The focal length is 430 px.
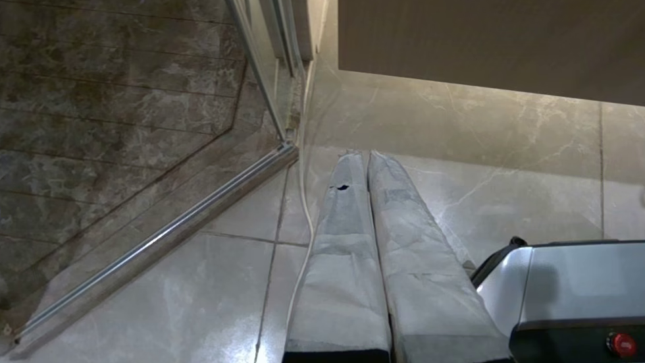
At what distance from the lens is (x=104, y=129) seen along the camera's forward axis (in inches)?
33.50

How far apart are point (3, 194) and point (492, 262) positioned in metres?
0.865

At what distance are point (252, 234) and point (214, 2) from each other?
1.665 feet

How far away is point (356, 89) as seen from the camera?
876 mm

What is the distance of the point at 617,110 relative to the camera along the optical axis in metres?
0.848

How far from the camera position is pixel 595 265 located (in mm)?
524

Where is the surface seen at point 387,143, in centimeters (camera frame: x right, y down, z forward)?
(13.0, -7.4, 84.6)

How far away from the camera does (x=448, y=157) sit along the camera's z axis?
0.834m

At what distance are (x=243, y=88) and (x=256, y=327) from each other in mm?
457

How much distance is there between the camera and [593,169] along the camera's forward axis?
81.9cm

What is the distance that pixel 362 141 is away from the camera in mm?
849

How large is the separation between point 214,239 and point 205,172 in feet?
0.413

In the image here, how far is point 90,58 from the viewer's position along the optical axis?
89.9 centimetres

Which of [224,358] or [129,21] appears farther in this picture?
[129,21]

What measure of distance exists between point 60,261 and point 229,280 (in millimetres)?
305

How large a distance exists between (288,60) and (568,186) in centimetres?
57.4

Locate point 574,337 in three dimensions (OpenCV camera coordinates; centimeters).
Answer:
(30.1, 18.6, 50.7)

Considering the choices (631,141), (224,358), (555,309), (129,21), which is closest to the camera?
(555,309)

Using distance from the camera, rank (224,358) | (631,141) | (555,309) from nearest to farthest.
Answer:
(555,309), (224,358), (631,141)

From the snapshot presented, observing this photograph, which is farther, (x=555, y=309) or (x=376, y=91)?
(x=376, y=91)

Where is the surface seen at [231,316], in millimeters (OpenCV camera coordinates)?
(-160, 239, 765)

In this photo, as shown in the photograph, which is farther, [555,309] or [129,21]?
[129,21]

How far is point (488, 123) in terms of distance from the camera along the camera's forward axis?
33.44 inches
